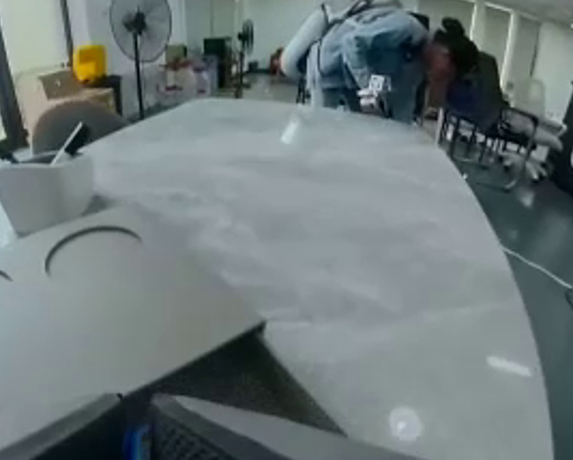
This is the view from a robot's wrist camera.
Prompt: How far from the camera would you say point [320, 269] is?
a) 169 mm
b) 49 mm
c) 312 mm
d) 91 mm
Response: c

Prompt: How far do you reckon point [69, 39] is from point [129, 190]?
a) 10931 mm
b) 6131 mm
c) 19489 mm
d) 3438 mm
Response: d

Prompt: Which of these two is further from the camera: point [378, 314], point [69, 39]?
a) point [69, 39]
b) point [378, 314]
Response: a

